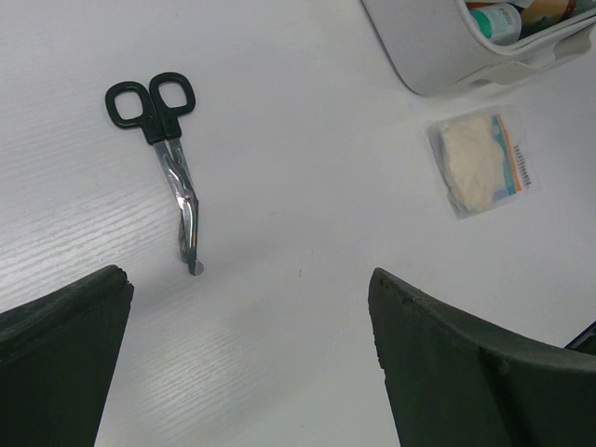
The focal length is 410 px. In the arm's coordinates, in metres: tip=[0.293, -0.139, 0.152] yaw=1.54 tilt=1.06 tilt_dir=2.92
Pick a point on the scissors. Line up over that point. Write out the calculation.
Scissors: at (159, 125)
Spot straight below the gripper: (188, 278)
Gap right in the picture ≈ -0.025 m
Gap up in the picture ≈ 0.107 m
Picture right, in the arm's axes = (cos(yaw), sin(yaw)) = (cos(1.54), sin(1.54)) = (0.031, 1.000)
Picture up, in the arm's axes = (-sin(yaw), cos(yaw)) = (-1.000, 0.031)
Move = gap right × picture right + gap up × picture up = -0.025 × (0.031, 1.000) + 0.107 × (-1.000, 0.031) = (-0.108, -0.022) m
New position = tip + move = (0.293, -0.139) + (-0.108, -0.022) = (0.185, -0.161) m
Length of the move = √((-0.108)² + (-0.022)²) = 0.110 m
Lined up before moving (within 0.02 m)? 0.110 ≥ 0.02, so no
